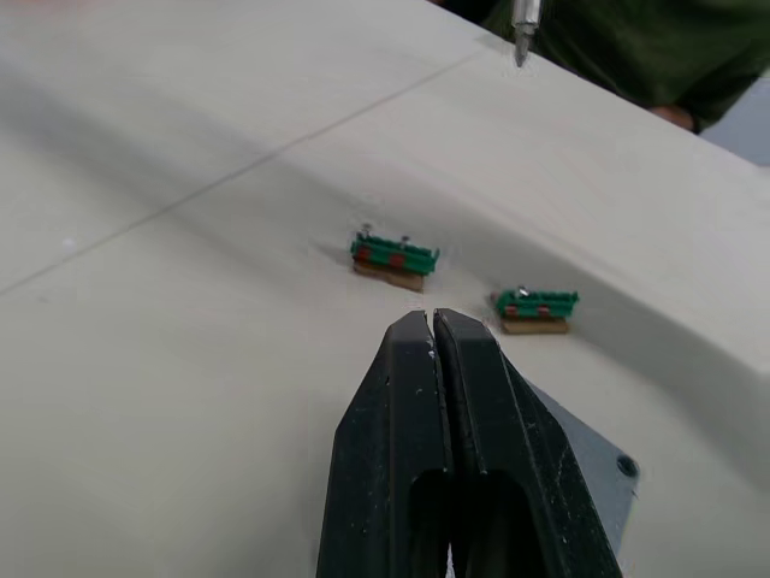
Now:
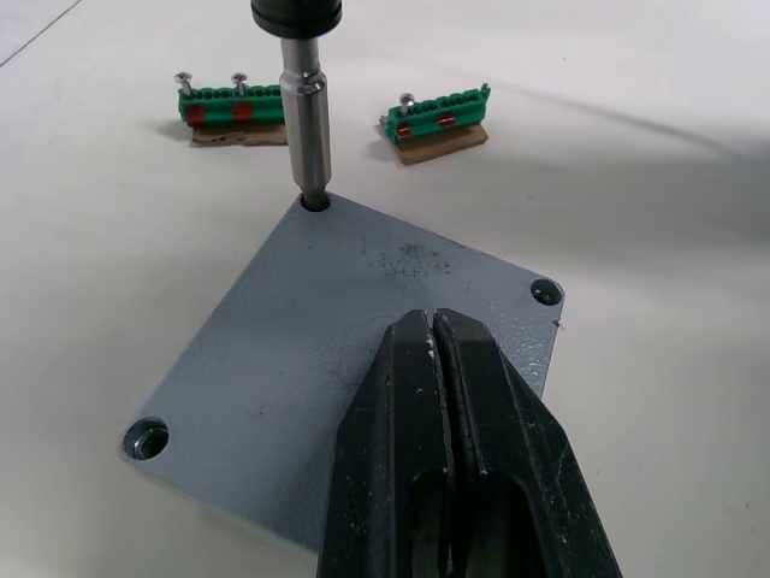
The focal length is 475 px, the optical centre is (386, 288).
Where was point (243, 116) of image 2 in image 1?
[396, 263]
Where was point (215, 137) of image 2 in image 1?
[370, 271]
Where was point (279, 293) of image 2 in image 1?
hidden
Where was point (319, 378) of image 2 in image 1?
hidden
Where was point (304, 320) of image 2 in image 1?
hidden
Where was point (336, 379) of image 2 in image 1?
hidden
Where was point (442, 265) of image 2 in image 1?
hidden
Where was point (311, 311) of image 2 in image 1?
hidden
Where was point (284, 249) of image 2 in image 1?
hidden
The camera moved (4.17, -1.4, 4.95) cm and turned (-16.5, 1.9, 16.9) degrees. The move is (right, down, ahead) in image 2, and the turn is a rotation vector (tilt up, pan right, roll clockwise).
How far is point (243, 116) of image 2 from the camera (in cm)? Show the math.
Match in image 1: (396, 263)
Lens distortion: small
Without the rotation = (396, 263) rotated by (16.5, -1.9, -16.9) degrees = (351, 122)
Disparity in x = 351 - 243 = 108 px
Pixels from centre = 351 - 386 = -35 px
Depth = (focal length × move right - pixels from centre × move ahead) / disparity = (475 × 4.17 - (-35) × 4.95) / 108 = (1980.75 - (-173.25)) / 108 = 2154 / 108 = 19.9 cm
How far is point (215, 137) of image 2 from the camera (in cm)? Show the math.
Match in image 1: (370, 271)
Lens distortion: small
Without the rotation = (370, 271) rotated by (16.5, -1.9, -16.9) degrees = (328, 139)
Disparity in x = 328 - 215 = 113 px
Pixels from centre = 328 - 386 = -58 px
Depth = (focal length × move right - pixels from centre × move ahead) / disparity = (475 × 4.17 - (-58) × 4.95) / 113 = (1980.75 - (-287.1)) / 113 = 2267.85 / 113 = 20.1 cm
